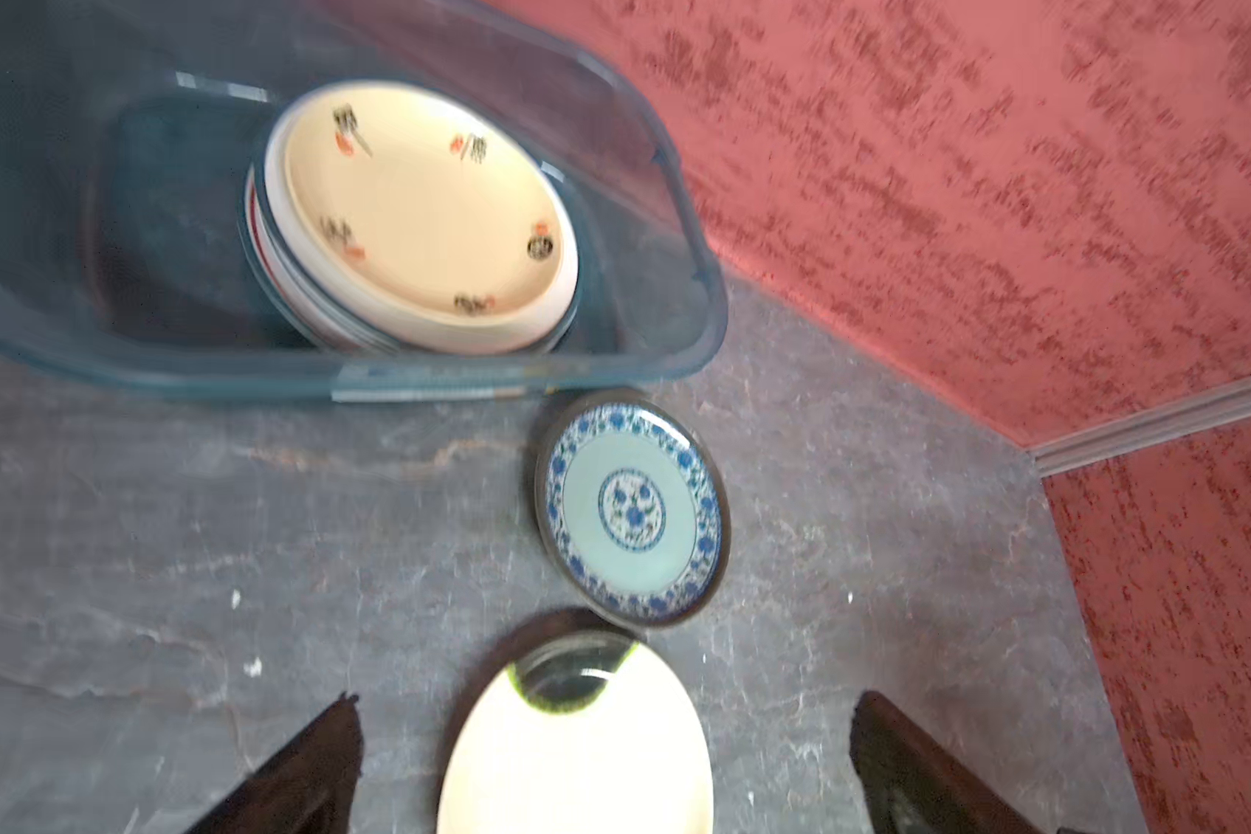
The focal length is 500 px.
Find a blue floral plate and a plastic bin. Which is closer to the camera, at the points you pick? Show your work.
Blue floral plate: at (629, 492), depth ≈ 34.3 cm
Plastic bin: at (88, 114), depth ≈ 25.7 cm
Depths: 25.7 < 34.3
Answer: plastic bin
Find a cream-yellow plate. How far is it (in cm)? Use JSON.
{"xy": [418, 209], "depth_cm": 29.8}
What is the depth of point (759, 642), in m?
0.360
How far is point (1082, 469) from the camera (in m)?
0.739
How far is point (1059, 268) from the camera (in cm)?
49.8
